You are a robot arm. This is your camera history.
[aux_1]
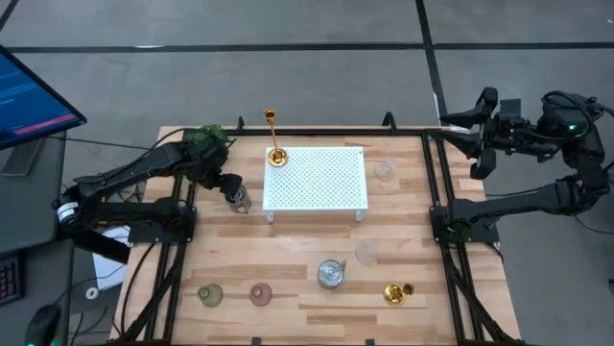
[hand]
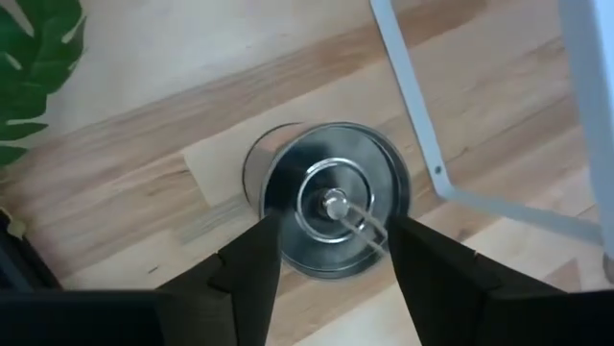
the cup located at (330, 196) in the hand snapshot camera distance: 14.2 centimetres
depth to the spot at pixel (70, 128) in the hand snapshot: 17.6 centimetres
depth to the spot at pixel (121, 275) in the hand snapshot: 19.5 centimetres
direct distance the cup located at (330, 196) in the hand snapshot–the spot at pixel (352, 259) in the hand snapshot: 3.7 centimetres
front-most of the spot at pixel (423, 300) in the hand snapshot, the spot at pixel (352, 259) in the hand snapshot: the spot at pixel (423, 300) in the hand snapshot
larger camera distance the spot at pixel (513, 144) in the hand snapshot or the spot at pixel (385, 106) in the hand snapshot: the spot at pixel (513, 144) in the hand snapshot
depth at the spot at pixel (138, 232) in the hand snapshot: 19.5 centimetres
